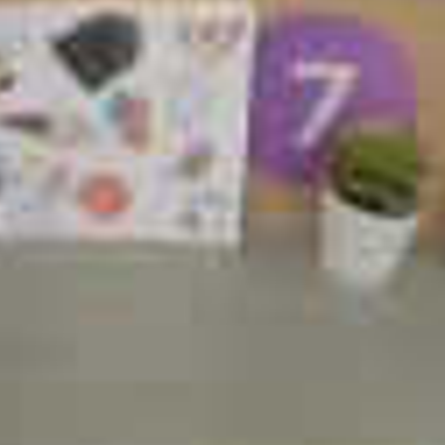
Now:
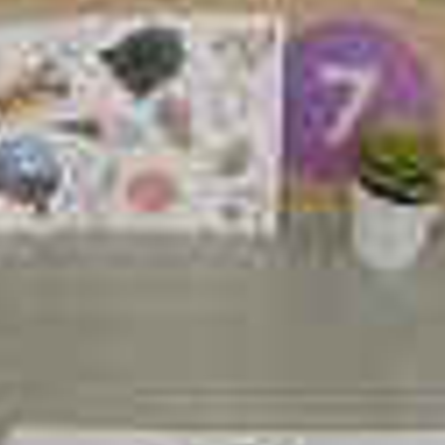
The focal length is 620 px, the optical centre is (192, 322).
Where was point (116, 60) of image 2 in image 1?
[67, 48]
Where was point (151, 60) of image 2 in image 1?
[107, 49]
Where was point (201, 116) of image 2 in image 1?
[159, 113]
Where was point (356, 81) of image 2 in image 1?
[332, 78]
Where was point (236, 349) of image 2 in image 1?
[193, 375]
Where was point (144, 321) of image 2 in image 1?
[91, 341]
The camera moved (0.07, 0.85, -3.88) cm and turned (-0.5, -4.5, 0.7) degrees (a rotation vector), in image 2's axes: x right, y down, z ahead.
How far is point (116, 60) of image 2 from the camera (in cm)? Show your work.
Match in image 1: (67, 48)
Lens distortion: too large to triangulate
Depth ≈ 35.2 cm
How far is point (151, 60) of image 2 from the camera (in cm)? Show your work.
Match in image 1: (107, 49)
Lens distortion: too large to triangulate
Depth ≈ 35.1 cm
